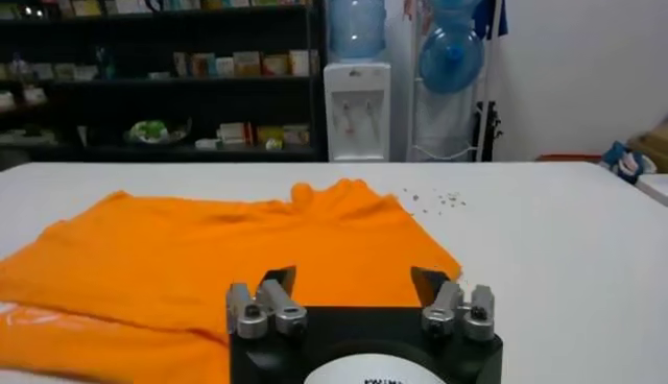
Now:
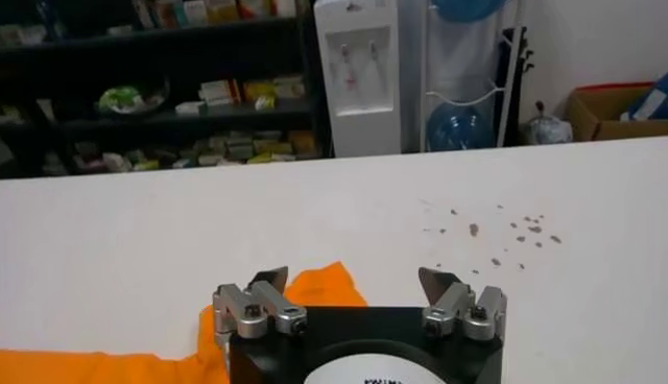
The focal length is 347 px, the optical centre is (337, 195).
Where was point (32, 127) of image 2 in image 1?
[67, 149]
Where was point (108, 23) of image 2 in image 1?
[149, 69]
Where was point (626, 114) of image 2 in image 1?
hidden
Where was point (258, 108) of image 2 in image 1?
[268, 147]
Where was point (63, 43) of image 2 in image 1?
[111, 81]
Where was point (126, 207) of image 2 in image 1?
[186, 180]
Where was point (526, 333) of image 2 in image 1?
[431, 237]
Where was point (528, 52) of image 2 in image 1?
[497, 121]
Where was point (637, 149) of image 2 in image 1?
[527, 167]
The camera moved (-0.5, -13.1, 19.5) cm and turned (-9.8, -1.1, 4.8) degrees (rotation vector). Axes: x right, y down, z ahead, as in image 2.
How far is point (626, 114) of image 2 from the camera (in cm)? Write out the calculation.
Match in image 1: hidden, so can't triangulate
Depth by eye ≈ 156.3 cm
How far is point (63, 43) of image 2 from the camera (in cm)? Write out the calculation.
Match in image 1: (111, 81)
Lens distortion: small
With the camera's turn undone = (111, 81) rotated by (9.8, 1.1, -4.8) degrees = (93, 34)
Shift in x = 93 - 63 = 30 px
Pixels from centre = 93 - 337 = -244 px
Depth = (focal length · move right - pixels from centre · move ahead) / shift = (347 · (-0.5) - (-244) · 19.5) / 30 = (-173.5 - (-4758)) / 30 = 4584.5 / 30 = 152.8 cm
